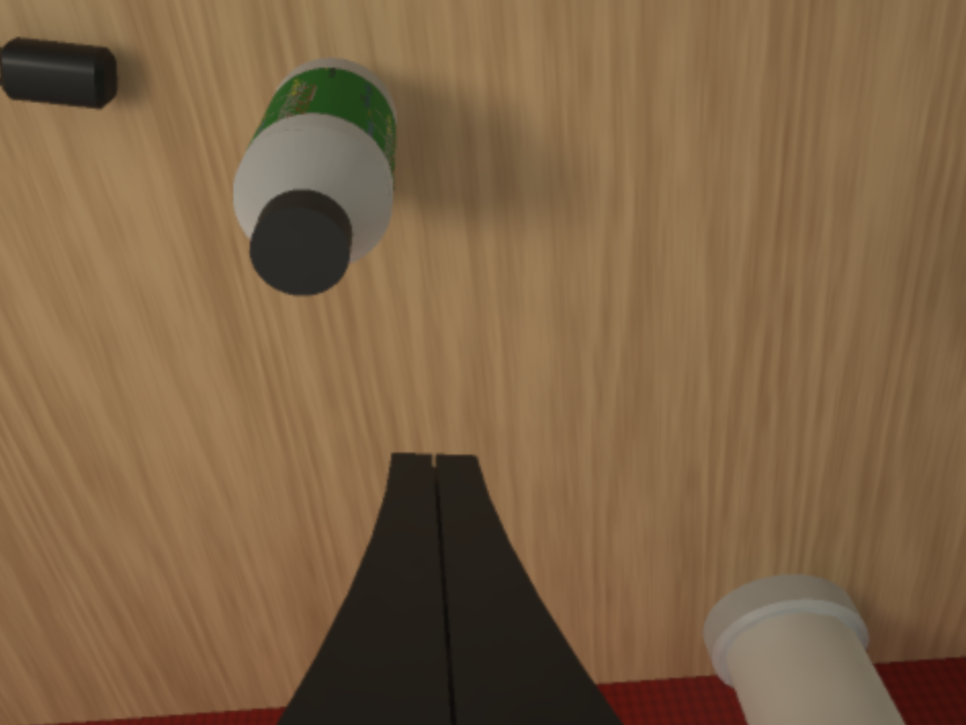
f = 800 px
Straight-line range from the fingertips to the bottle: 0.133 m.
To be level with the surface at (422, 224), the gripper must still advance 0.226 m.
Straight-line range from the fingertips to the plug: 0.252 m.
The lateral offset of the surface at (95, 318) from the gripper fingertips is 0.154 m to the left.
